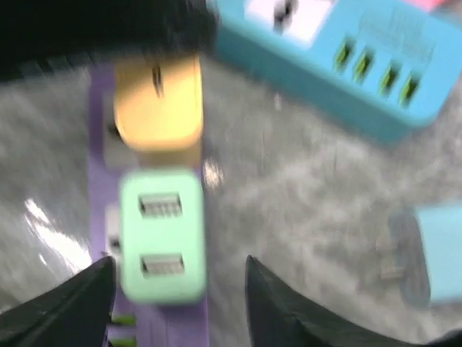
Query: Viewed from the camera, which direction does the green charger move if it trades places with the blue power strip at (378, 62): right or left?
Result: Right.
Query: Treating the image as a 2D array with row 0 at the bottom, is the green charger in a higher-numbered row than the yellow plug?
Result: No.
Query: Splitting the picture with one vertical line so the blue power strip and the yellow plug land on different sides, which side gets the blue power strip: right or left?
Result: Right.
Query: Suppose the photo fades out column by column, beginning on the right. Is the yellow plug gone before the middle of the picture?
Result: No.
Query: A curtain is lowered over the photo from its top edge. Which of the green charger or the yellow plug gets covered first?
Result: The yellow plug.
